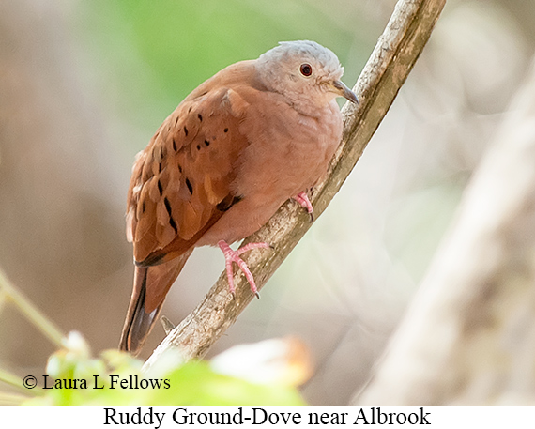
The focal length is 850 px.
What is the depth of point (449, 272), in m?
0.391
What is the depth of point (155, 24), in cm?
47.4
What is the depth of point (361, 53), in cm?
50.2
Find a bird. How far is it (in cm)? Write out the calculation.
Location: (229, 167)
Endpoints: (119, 347), (328, 49)
Apparent size = √((328 - 119)² + (347 - 49)²) = 364 px
Physical size ≈ 15.0 cm
Distance from the camera = focal length · physical size / apparent size = 850 · 15.0 / 364 = 35.0 cm
